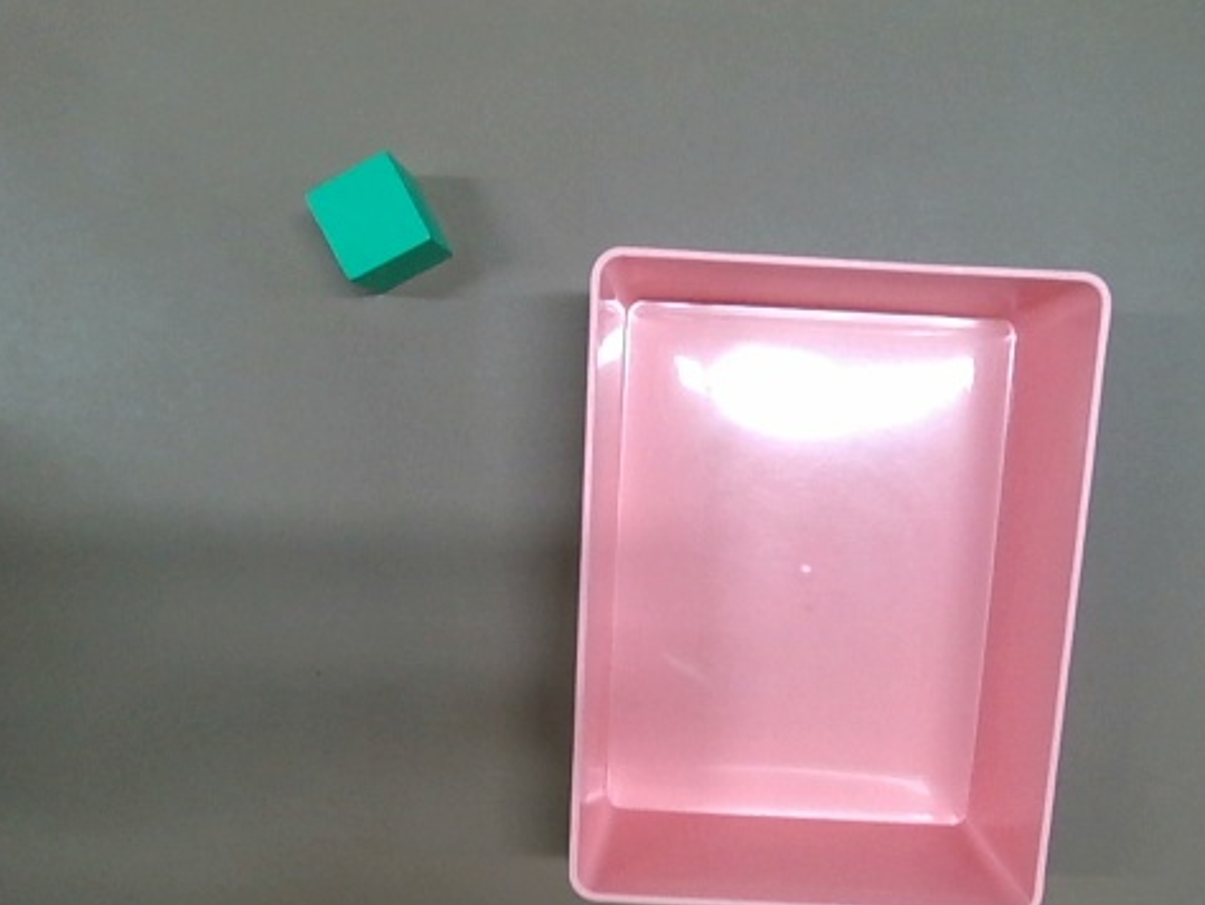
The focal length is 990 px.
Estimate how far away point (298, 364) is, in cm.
55.4
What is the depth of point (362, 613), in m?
0.578
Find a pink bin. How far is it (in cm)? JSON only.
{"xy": [840, 466], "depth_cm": 55.9}
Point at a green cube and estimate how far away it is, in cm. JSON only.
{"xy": [377, 224], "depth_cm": 49.5}
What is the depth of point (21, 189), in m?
0.540
